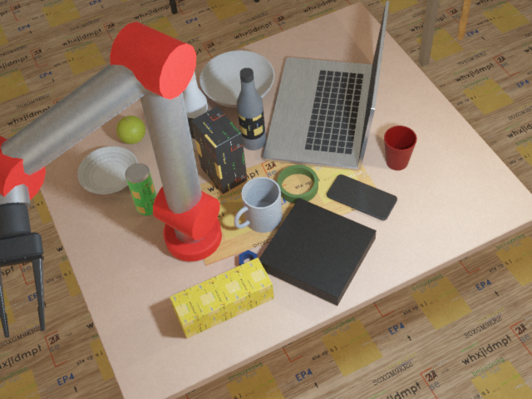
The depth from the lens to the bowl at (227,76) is 1.94 m.
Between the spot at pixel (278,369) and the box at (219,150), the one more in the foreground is the box at (219,150).
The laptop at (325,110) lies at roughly 1.85 m from the camera.
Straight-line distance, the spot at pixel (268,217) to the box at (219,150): 0.18 m.
